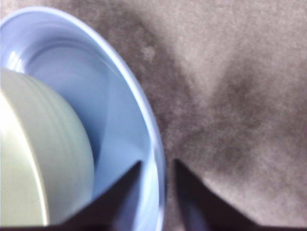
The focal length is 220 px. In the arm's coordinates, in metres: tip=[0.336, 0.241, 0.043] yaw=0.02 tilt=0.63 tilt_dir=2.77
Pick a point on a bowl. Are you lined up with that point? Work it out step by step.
Bowl: pixel (43, 164)
Spot straight below the gripper: (158, 166)
Error right in the image ~ -0.033 m
Error up in the image ~ 0.009 m
Image right, in the arm's axes = (cos(yaw), sin(yaw)) = (cos(0.02), sin(0.02)) = (1.000, 0.020)
Image up, in the arm's axes = (-sin(yaw), cos(yaw)) = (-0.020, 1.000)
Move = error right * image right + error up * image up = -0.033 * (1.000, 0.020) + 0.009 * (-0.020, 1.000) = (-0.033, 0.008) m
Target = tip + move = (0.336, 0.241) + (-0.033, 0.008) = (0.303, 0.249) m
Length of the move = sqrt((-0.033)**2 + 0.008**2) = 0.034 m
Lined up (within 0.02 m)? 0.034 >= 0.02, so no
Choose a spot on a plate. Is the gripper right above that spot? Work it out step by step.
Plate: pixel (116, 110)
Spot straight below the gripper: (158, 166)
Error right in the image ~ -0.033 m
Error up in the image ~ 0.030 m
Image right, in the arm's axes = (cos(yaw), sin(yaw)) = (cos(0.02), sin(0.02)) = (1.000, 0.020)
Image up, in the arm's axes = (-sin(yaw), cos(yaw)) = (-0.020, 1.000)
Move = error right * image right + error up * image up = -0.033 * (1.000, 0.020) + 0.030 * (-0.020, 1.000) = (-0.034, 0.029) m
Target = tip + move = (0.336, 0.241) + (-0.034, 0.029) = (0.302, 0.270) m
Length of the move = sqrt((-0.034)**2 + 0.029**2) = 0.045 m
Lined up (within 0.02 m)? 0.045 >= 0.02, so no
